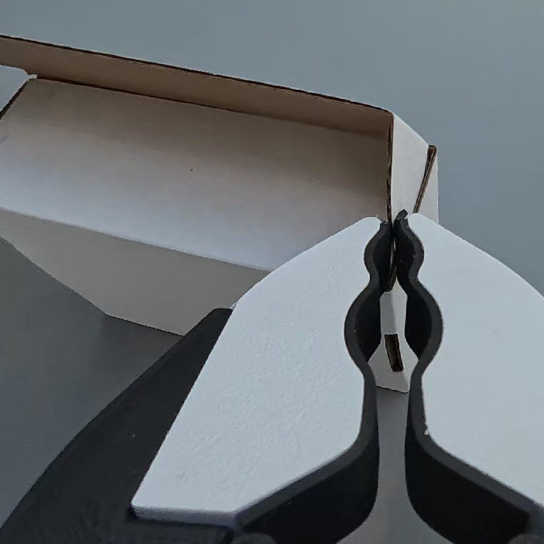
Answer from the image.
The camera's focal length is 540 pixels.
[request] Need depth of the spot at [508, 205] from the camera. (in centimeters) A rough figure will do.
[reply] 26
[request] Need depth of the spot at [400, 335] from the camera. (in centimeters) A rough figure will do.
[reply] 18
[request] Need depth of the spot at [295, 454] from the camera. (in centimeters) A rough figure will do.
[reply] 7
[request] Need depth of the spot at [47, 263] from the camera. (in centimeters) A rough figure will do.
[reply] 23
[request] Need depth of the spot at [155, 413] from the camera. (in centimeters) A rough figure will do.
[reply] 8
